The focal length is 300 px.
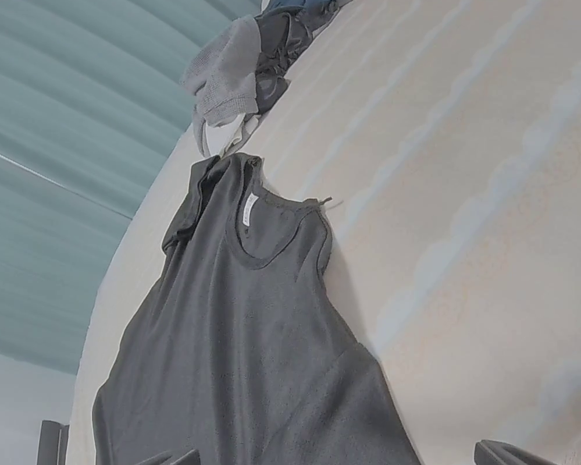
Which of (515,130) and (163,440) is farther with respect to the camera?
(163,440)

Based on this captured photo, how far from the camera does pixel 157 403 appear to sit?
294mm

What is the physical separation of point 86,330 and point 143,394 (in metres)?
2.243

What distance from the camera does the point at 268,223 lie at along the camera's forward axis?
0.274 m

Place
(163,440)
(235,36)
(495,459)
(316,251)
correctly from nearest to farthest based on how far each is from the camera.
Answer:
(495,459) < (316,251) < (163,440) < (235,36)

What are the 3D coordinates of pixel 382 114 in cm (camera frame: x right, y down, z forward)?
(7.0, -9.5, 23.0)

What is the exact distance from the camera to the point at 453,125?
16.7 cm

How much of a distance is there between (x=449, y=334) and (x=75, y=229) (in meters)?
2.077

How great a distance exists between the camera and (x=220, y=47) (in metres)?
0.477

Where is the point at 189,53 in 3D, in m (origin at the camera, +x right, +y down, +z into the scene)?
(-0.510, -0.906, 1.435)

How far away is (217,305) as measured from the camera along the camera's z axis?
0.897 feet

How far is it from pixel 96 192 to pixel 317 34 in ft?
5.259

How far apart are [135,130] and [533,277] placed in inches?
70.74

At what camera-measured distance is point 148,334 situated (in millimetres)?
401

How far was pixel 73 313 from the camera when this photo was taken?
192.3 cm

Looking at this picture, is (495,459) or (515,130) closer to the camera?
(495,459)

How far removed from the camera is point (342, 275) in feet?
0.583

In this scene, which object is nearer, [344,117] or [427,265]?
[427,265]

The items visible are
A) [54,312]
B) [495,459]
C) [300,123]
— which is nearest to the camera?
[495,459]

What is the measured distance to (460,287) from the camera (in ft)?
0.386

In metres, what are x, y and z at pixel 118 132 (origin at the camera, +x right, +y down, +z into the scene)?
(-0.901, -0.552, 1.513)

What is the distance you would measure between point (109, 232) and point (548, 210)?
2.044m

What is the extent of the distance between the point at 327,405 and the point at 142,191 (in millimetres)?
1826
